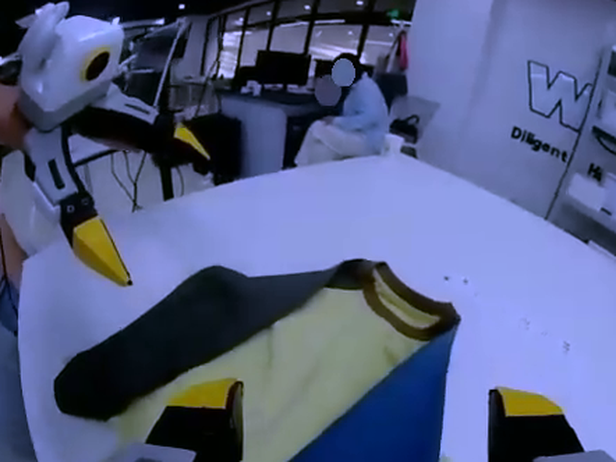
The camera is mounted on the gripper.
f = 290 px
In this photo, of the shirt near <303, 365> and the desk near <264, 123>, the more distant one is the desk.
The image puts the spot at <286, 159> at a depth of 2.20 meters.
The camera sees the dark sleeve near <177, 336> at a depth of 0.28 meters.
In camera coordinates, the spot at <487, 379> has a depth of 0.26 meters.
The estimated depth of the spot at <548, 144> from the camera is 1.72 meters.
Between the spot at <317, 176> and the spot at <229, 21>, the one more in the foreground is the spot at <317, 176>.
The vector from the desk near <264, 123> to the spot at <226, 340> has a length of 2.16 meters.
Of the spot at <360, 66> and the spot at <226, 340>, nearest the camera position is the spot at <226, 340>.
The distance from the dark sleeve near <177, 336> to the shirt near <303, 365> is 0.14 meters.
